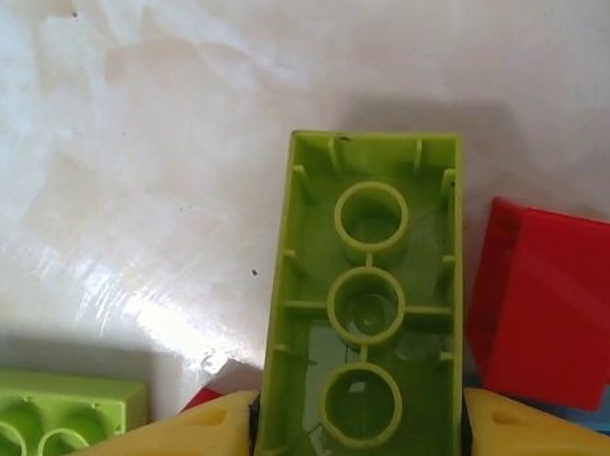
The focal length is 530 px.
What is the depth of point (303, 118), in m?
0.12
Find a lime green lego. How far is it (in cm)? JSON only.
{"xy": [362, 368], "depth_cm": 8.6}
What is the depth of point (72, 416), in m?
0.12
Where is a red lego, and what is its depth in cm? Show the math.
Position in the image: (558, 275)
Endpoints: (539, 400), (579, 218)
Apparent span = √((579 − 539)² + (400 − 218)²) = 186 px
Real span ≈ 3.2 cm
Depth = focal length × real span / apparent span = 530 × 3.2 / 186 = 9.1 cm
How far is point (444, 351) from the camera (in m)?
0.09
